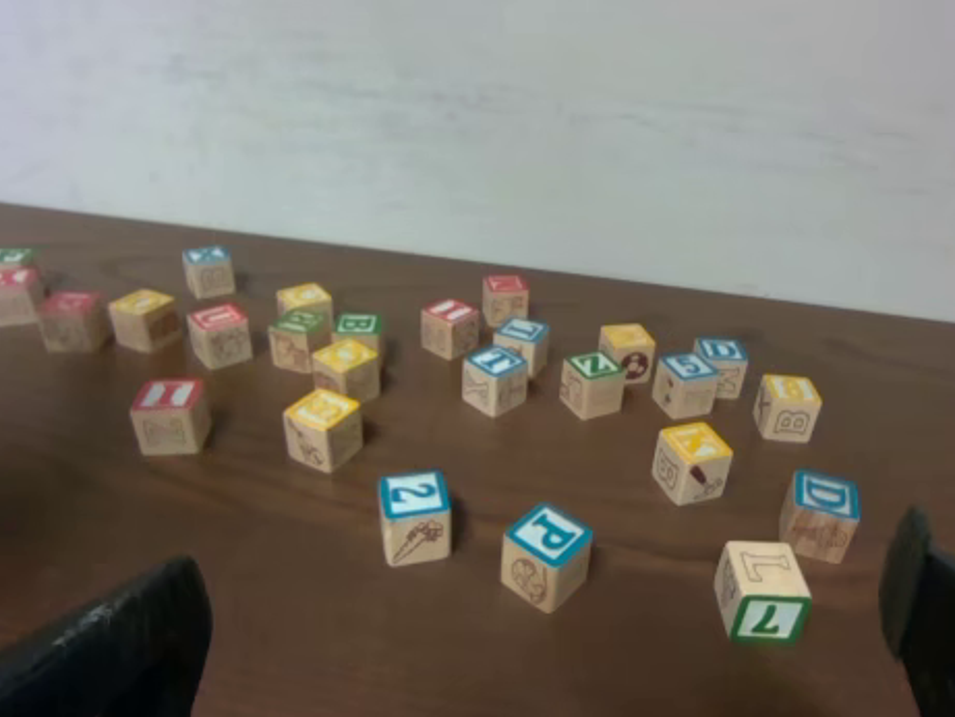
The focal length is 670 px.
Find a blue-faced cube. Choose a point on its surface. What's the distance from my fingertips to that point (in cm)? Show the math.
Where the fingertips would meet: at (539, 617), depth ≈ 9.5 cm
Blue-faced cube: at (821, 508), depth ≈ 32.5 cm
Forward = object depth − fingertip depth = 32.5 − 9.5 = 23.0 cm
Right of the fingertips ≈ 13.6 cm
Down from the fingertips ≈ 3.2 cm
Distance = √(forward² + right² + down²) = √(23.0² + 13.6² + 3.2²) = 26.9 cm
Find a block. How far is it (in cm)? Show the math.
Location: (550, 539)
Edges: (520, 594), (571, 518)
Span in the image = √((571 − 520)² + (594 − 518)²) = 92 px
Actual span ≈ 4.1 cm
Depth = focal length × actual span / span in the image = 670 × 4.1 / 92 = 29.9 cm
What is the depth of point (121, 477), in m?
0.350
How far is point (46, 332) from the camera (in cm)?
43.6
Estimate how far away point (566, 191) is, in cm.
58.7
